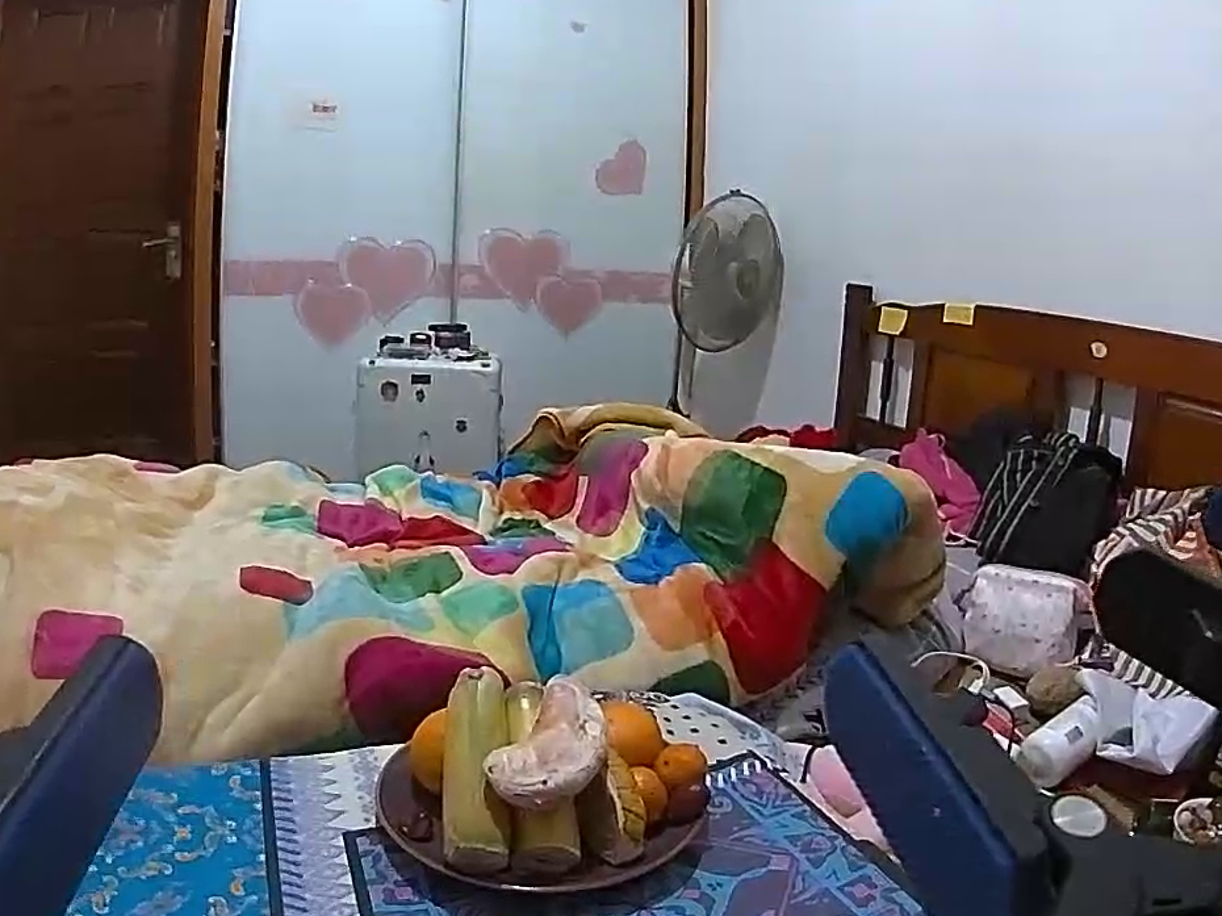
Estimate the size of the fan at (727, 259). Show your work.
Actual size: about 41.4 cm
Edges: (727, 193), (727, 348)
Size in the image = 348 - 193 = 155 px
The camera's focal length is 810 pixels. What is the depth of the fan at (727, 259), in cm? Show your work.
Depth = focal length * actual size / size in the image = 810 * 41.4 / 155 = 216.3 cm
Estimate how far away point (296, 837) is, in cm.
41.8
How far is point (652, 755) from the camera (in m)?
0.46
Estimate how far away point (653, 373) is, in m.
2.58
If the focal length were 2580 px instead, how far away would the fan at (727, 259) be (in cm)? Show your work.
Depth = focal length * actual size / size in the image = 2580 * 41.4 / 155 = 689.1 cm
